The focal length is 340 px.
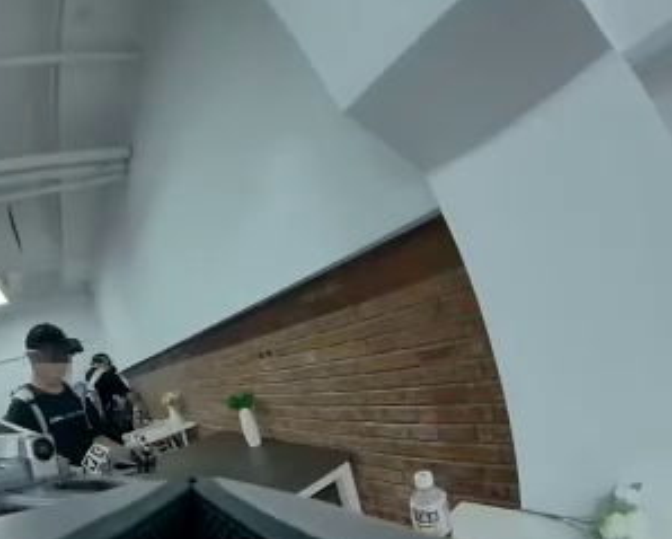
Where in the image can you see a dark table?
[273,470]

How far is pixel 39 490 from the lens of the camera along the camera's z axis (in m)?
0.121

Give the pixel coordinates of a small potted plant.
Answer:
(249, 422)

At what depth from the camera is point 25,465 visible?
5.23 inches

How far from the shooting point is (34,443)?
0.489ft

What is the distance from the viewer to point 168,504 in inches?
2.85
